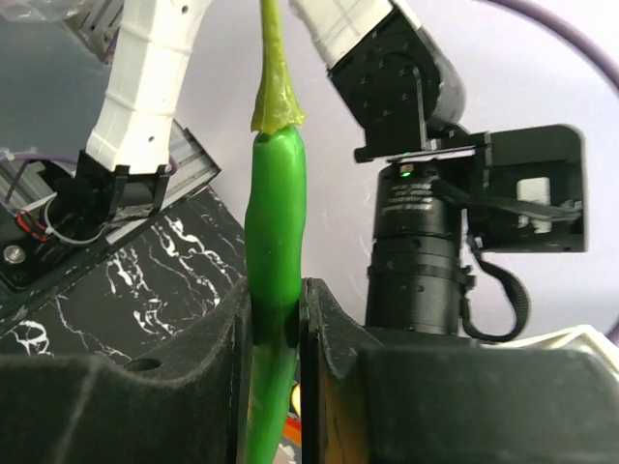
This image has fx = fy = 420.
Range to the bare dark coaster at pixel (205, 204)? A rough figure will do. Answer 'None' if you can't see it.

None

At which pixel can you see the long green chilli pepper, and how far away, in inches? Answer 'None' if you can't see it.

(277, 222), 4 inches

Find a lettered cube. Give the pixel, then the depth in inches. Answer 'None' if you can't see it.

None

